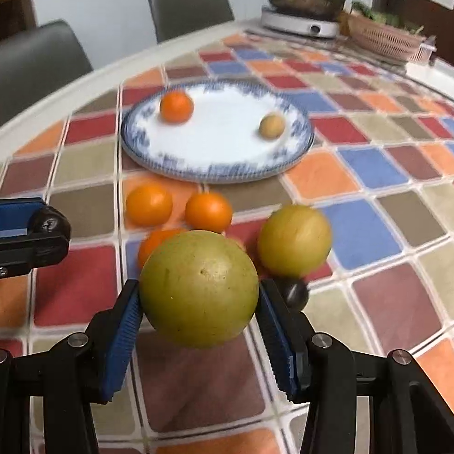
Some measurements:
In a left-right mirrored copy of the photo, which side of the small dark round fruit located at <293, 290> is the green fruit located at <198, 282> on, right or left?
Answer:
Right.
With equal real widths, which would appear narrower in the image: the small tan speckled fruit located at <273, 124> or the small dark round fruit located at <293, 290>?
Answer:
The small tan speckled fruit.
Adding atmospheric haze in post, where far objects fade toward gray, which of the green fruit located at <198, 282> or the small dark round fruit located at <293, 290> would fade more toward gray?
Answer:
The small dark round fruit.
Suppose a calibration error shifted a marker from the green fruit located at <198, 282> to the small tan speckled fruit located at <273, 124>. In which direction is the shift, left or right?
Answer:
Right.
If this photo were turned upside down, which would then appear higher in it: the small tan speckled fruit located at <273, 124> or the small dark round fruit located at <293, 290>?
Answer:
The small dark round fruit.
